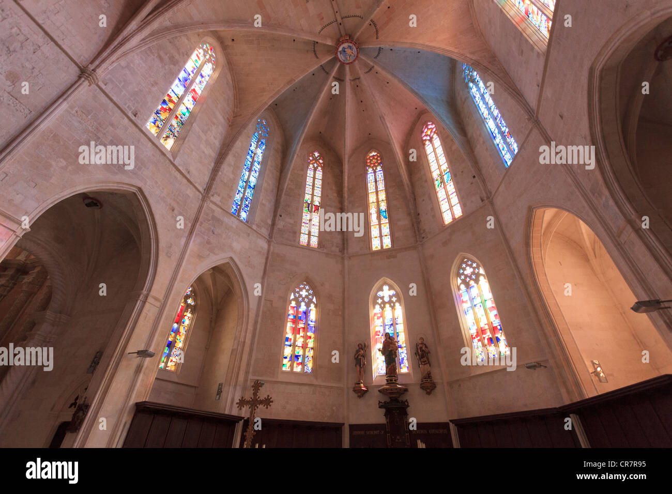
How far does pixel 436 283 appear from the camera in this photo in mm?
12961

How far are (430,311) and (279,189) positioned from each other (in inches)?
333

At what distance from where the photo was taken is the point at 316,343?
1264 centimetres

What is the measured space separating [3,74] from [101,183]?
255 centimetres

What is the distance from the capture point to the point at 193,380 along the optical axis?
41.5ft

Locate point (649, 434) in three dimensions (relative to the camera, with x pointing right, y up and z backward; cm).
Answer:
(578, -347, -622)

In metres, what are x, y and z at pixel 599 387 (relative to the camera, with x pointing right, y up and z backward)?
(6.55, -3.48, -8.37)

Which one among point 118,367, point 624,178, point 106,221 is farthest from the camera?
point 106,221

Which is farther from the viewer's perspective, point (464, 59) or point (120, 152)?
point (464, 59)

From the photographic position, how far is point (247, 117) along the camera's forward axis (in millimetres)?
13773

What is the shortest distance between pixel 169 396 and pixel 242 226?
6450 mm

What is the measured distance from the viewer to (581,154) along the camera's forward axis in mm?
7285

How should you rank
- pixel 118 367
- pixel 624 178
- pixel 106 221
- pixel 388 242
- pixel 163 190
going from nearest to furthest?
pixel 624 178 < pixel 118 367 < pixel 163 190 < pixel 106 221 < pixel 388 242

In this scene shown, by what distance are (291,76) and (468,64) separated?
23.9ft

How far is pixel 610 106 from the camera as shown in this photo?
6738 mm

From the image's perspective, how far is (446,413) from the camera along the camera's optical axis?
1072cm

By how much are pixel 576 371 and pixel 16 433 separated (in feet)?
49.6

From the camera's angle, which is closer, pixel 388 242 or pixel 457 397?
pixel 457 397

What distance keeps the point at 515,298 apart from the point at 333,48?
1270 cm

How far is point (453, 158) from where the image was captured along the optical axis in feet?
46.4

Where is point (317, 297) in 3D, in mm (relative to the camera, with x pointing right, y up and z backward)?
(-766, -2047, -13688)

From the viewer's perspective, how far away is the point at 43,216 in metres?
10.9
